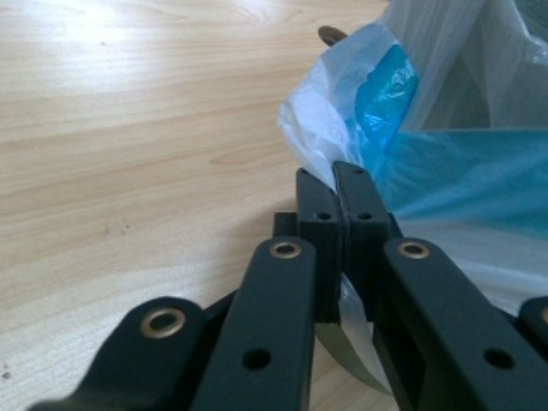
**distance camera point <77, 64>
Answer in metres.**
That's 0.282 metres.

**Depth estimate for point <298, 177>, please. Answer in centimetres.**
Approximately 11.1 centimetres.

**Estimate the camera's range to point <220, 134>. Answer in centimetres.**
Roughly 28.8 centimetres from the viewpoint.

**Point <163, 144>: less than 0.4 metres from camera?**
yep

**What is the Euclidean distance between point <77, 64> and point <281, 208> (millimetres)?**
About 182 millimetres, straight-line.

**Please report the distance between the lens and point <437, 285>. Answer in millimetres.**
I'd estimate 64 millimetres.

